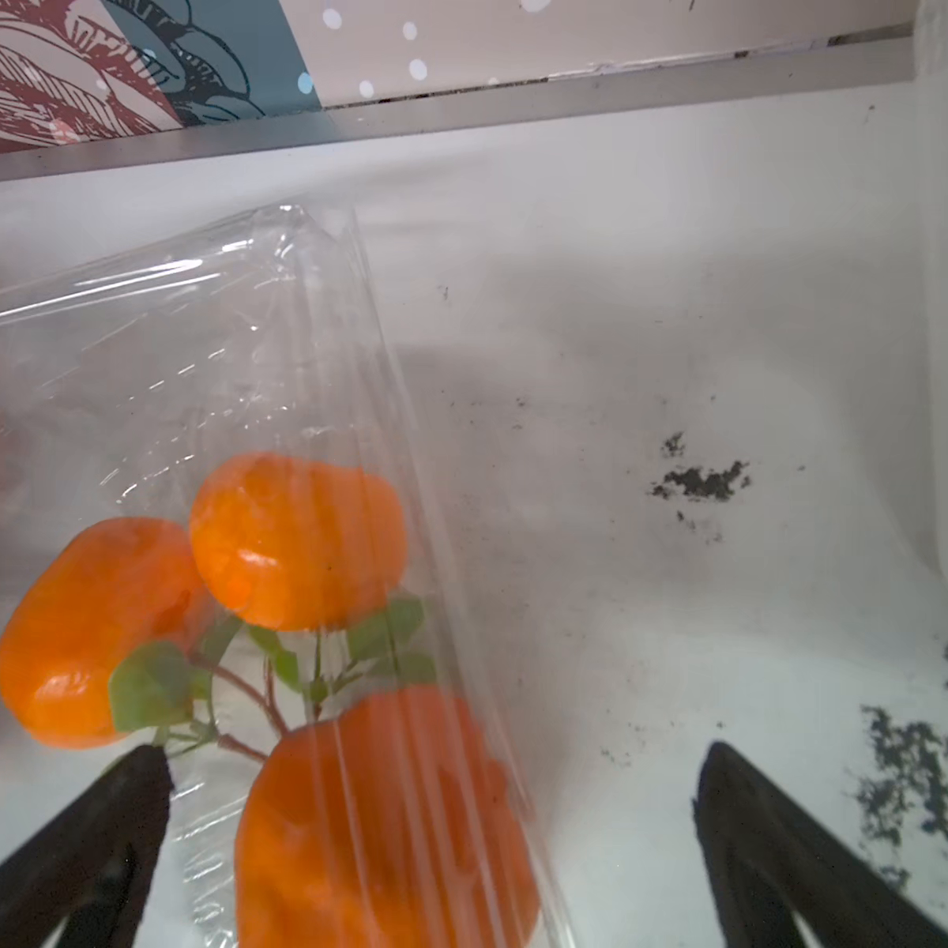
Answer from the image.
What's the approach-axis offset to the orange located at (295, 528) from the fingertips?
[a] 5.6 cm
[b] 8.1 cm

a

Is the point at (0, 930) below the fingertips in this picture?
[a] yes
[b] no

a

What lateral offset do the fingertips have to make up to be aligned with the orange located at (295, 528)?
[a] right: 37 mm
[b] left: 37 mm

b

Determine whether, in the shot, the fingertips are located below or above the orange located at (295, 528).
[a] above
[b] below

b

